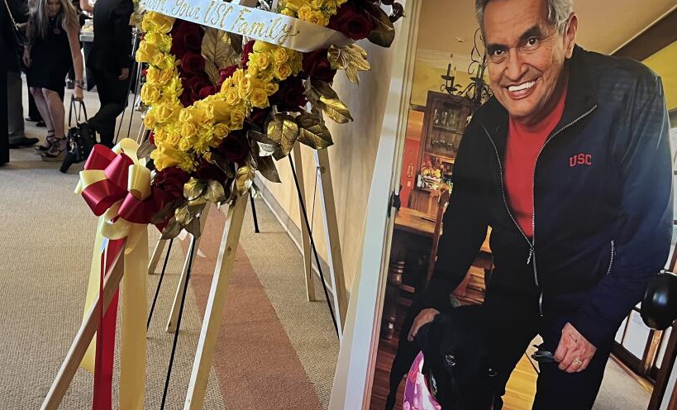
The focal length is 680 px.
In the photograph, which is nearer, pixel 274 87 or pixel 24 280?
pixel 274 87

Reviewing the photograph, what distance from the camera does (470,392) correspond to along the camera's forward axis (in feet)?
5.22

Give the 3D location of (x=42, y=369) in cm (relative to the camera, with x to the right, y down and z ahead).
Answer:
(-104, 58, 253)

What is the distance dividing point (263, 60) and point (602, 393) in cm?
106

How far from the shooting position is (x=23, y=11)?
5.07 m

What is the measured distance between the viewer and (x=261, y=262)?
3.65 m

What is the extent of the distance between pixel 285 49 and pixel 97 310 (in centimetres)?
80

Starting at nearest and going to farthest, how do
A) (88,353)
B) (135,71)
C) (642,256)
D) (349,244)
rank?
(642,256) → (88,353) → (349,244) → (135,71)

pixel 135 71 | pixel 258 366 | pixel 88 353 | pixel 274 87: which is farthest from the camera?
pixel 135 71

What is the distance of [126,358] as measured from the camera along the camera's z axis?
6.12ft

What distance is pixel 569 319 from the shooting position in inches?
56.2

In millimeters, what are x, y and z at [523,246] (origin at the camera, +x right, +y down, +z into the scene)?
(402, 91, 1461)

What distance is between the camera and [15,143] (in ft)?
19.0

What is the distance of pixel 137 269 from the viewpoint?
181 centimetres

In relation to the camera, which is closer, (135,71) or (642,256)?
(642,256)

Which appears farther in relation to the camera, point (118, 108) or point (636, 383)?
point (118, 108)

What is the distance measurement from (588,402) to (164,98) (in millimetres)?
1299

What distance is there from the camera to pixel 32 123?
6824 mm

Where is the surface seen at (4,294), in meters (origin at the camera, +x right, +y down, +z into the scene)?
(-1.44, 0.38, 3.10)

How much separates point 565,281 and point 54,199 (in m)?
3.83

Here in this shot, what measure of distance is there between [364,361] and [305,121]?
630 millimetres

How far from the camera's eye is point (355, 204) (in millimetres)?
3047

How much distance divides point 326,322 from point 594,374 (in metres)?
1.71
